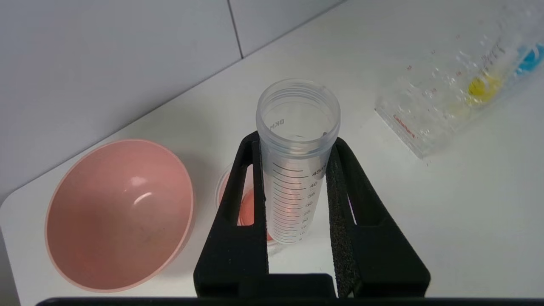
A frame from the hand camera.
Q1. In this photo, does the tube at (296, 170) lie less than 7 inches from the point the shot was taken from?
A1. yes

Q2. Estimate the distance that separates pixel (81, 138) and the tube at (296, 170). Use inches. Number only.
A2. 14.1

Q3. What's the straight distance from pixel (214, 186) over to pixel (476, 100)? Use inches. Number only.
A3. 13.5

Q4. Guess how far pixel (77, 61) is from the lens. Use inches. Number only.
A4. 10.6

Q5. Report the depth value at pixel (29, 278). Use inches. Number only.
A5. 13.0

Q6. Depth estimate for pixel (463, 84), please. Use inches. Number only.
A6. 12.6

